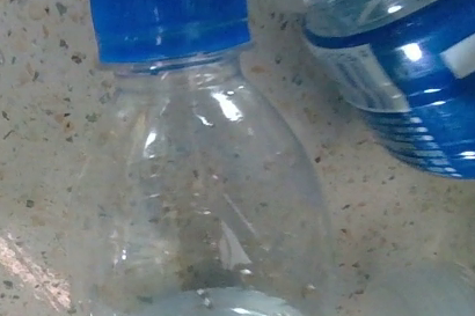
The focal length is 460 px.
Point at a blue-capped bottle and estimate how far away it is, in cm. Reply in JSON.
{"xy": [162, 225], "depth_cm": 12.5}
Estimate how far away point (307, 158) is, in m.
0.14
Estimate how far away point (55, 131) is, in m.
0.12
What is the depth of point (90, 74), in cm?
11.9
